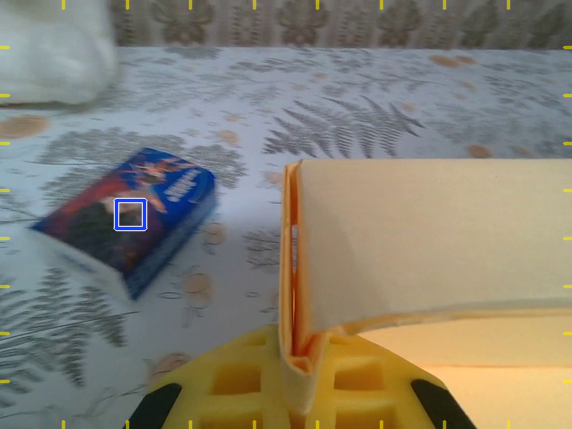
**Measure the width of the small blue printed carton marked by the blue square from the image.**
Approximately 3 inches.

